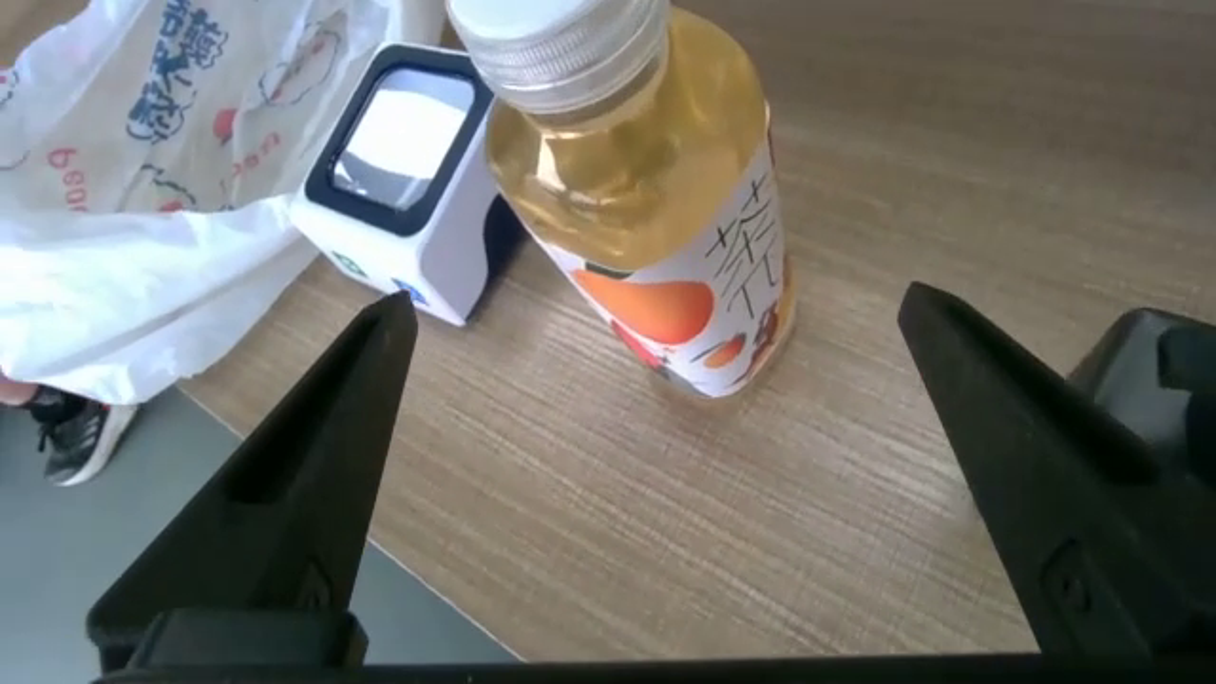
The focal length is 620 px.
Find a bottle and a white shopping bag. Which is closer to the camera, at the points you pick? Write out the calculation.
Bottle: at (627, 135), depth: about 12.6 cm
White shopping bag: at (175, 95), depth: about 42.3 cm
Comparison: 12.6 < 42.3
Closer: bottle
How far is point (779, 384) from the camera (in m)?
0.251
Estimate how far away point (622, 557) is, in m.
0.242
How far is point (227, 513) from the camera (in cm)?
7.2
